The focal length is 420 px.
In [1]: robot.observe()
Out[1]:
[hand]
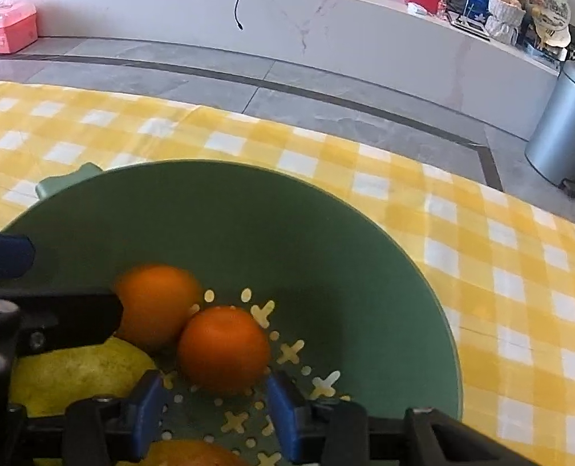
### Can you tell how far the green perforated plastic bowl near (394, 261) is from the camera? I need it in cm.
18.3 centimetres

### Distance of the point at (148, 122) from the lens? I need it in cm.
36.3 centimetres

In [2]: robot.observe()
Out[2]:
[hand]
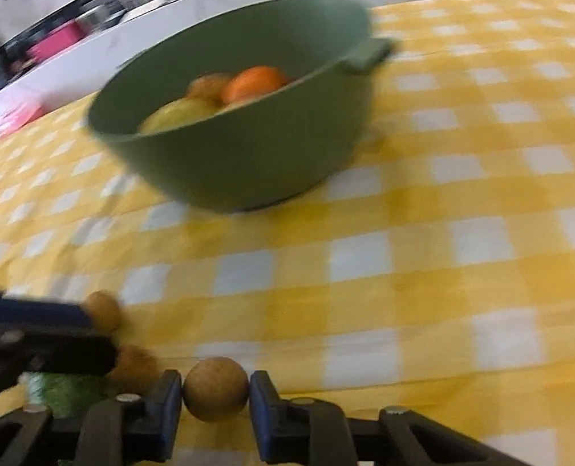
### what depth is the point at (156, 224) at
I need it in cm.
27.6 centimetres

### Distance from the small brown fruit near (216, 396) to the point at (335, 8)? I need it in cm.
27.1 centimetres

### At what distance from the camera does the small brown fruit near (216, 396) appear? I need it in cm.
12.6 centimetres

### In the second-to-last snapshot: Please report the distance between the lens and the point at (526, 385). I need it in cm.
23.8 centimetres

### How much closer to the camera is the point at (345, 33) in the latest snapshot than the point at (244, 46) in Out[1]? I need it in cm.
118.7 centimetres

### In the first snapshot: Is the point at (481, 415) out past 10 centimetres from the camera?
Yes

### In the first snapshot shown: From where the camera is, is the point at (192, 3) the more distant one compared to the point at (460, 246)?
Yes

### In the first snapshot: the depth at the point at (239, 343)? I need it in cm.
18.4 centimetres

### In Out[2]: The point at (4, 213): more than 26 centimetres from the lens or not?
Yes

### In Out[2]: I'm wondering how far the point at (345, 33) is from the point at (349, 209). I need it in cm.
13.6 centimetres

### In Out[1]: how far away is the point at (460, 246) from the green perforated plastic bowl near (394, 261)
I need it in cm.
16.1 centimetres

